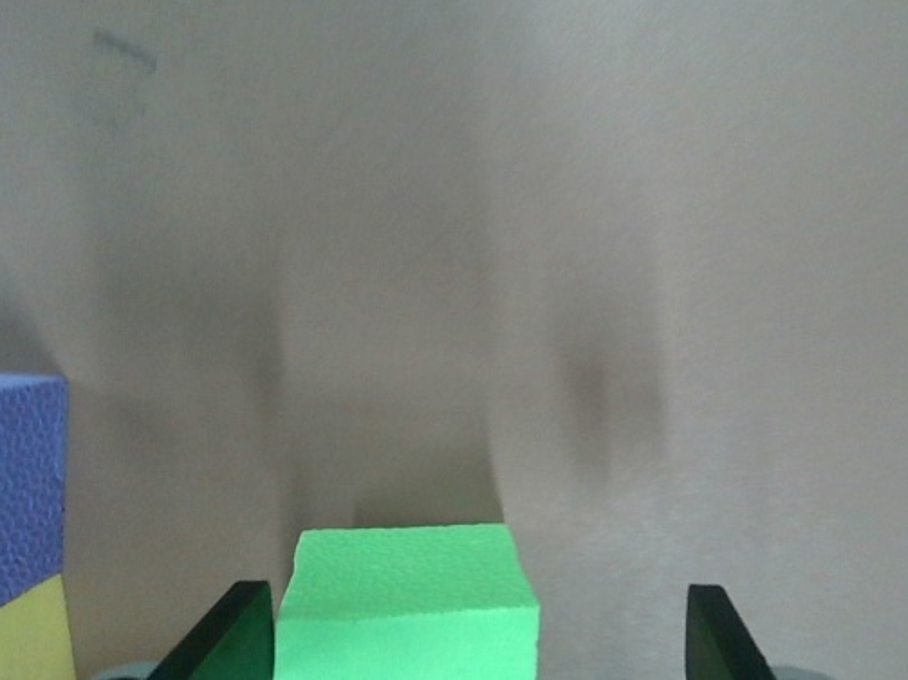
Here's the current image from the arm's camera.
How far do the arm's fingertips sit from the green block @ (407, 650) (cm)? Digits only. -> 2.0
